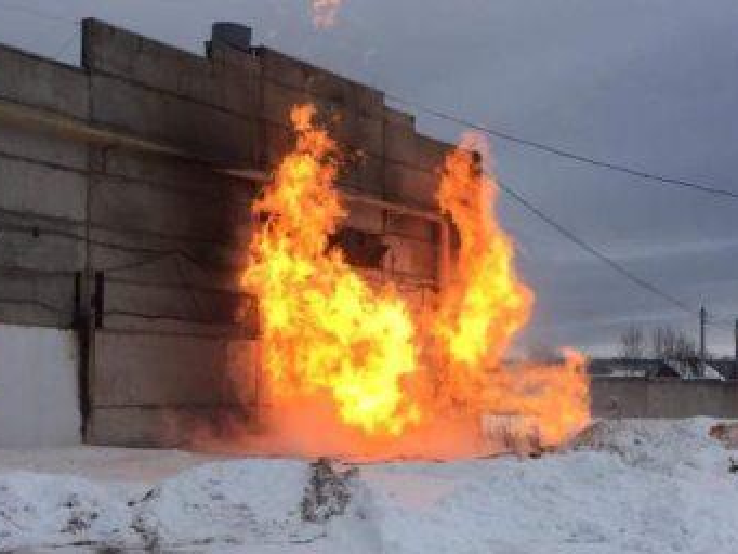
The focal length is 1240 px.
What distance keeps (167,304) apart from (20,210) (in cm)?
348

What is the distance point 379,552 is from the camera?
40.6 ft

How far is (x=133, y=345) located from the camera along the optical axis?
21.4m

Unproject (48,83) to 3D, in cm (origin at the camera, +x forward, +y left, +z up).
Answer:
(2017, 514, 311)

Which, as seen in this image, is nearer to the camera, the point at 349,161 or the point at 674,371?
the point at 349,161

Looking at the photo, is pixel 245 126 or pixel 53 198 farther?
pixel 245 126

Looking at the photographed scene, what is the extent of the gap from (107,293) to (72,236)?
3.75 feet

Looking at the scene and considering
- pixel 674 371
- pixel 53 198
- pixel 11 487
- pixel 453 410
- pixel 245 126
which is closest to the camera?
pixel 11 487

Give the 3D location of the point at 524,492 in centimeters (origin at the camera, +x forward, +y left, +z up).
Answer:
(1498, -189, -261)

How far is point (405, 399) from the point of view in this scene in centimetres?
2657

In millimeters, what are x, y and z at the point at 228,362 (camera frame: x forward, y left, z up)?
(23535, 2646, -1611)

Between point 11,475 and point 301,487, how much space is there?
321 cm

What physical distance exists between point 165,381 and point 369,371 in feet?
15.8

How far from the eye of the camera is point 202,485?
1412 cm

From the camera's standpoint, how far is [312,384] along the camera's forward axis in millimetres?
24738

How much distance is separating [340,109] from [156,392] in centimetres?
809

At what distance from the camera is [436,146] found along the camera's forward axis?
1175 inches

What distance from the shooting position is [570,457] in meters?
16.7

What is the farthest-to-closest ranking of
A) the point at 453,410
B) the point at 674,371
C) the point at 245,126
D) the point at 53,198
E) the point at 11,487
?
the point at 674,371 > the point at 453,410 > the point at 245,126 > the point at 53,198 > the point at 11,487

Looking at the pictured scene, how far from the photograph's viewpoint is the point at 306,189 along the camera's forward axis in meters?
24.8

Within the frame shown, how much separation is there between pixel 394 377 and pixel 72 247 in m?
7.99

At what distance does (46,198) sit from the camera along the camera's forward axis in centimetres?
2018
